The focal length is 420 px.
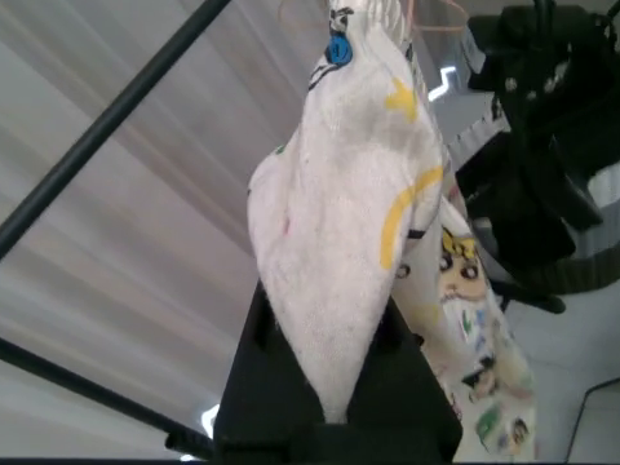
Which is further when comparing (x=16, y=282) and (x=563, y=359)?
(x=563, y=359)

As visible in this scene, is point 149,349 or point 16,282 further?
point 149,349

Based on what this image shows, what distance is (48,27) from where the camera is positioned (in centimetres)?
84.5

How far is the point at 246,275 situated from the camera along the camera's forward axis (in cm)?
137.5

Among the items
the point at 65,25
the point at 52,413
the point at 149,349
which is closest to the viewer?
the point at 65,25

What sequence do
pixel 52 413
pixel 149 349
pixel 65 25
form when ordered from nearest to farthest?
pixel 65 25 < pixel 52 413 < pixel 149 349

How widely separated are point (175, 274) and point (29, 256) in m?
0.39

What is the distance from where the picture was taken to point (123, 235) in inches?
42.10

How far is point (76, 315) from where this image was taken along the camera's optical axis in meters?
1.03

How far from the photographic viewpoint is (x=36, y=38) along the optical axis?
2.730 ft

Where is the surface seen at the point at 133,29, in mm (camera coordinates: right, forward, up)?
(-416, 955, 480)

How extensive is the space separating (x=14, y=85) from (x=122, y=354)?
73.5 cm

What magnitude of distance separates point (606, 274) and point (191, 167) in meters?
1.10

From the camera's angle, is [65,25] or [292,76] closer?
[65,25]

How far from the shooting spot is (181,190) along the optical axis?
1.16 m

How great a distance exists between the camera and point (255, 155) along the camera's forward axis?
1281 mm

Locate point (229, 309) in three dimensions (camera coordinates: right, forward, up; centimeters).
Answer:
(-26.9, 136.8, -25.5)

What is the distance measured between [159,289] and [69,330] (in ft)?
0.83

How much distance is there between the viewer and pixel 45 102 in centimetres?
86.1

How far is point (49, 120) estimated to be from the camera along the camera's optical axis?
0.87 metres

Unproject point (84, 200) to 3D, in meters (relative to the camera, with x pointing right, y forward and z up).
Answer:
(-0.552, 0.981, 0.077)

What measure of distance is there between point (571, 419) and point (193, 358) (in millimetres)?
1025

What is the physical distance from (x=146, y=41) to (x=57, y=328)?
2.447 feet
